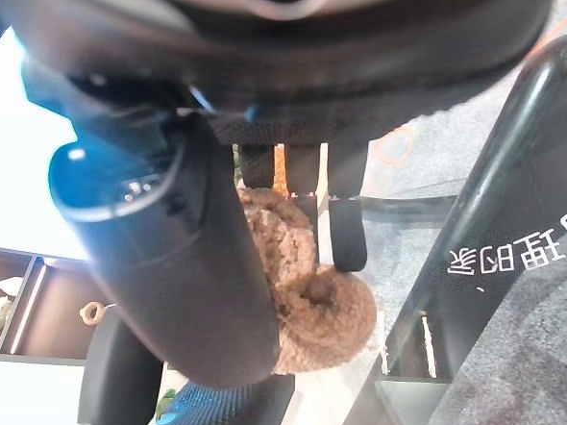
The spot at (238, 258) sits 69 millimetres from the camera.
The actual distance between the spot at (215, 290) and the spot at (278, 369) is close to 50 millimetres.
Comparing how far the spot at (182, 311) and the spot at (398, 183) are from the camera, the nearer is the spot at (182, 311).
